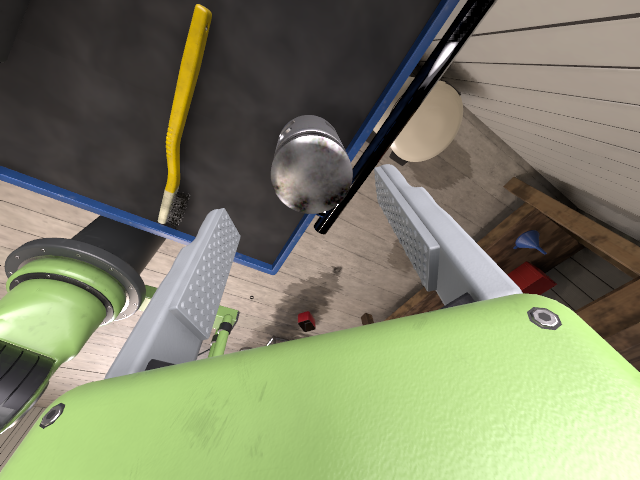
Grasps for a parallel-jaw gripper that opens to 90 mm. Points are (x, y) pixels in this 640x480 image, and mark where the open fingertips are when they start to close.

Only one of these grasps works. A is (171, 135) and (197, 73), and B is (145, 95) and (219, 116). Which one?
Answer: B

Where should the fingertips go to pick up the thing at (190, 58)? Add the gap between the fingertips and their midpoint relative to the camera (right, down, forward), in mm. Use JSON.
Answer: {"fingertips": [[157, 127], [195, 142]], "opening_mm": 33, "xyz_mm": [-133, -98, 225]}

